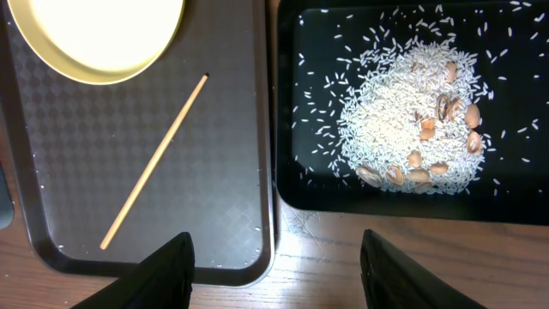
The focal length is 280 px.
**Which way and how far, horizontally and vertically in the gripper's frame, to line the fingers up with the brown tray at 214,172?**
61 millimeters to the left, then 68 millimeters down.

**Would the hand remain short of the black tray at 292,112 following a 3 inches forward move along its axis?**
Yes.

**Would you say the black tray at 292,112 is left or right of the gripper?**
Right.

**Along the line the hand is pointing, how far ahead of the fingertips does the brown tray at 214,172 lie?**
186 millimeters.

